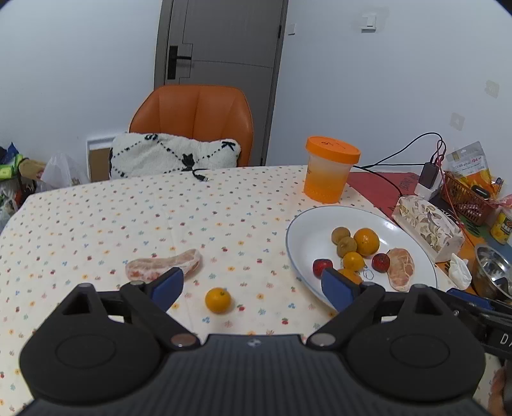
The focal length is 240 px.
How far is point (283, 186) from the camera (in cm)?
46.8
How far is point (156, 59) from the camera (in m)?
1.185
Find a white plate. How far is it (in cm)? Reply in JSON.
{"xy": [308, 234], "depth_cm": 30.5}
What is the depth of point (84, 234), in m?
0.276
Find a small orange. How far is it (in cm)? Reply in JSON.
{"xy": [217, 299], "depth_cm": 20.8}
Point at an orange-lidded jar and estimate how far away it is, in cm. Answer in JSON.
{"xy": [333, 158], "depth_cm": 37.5}
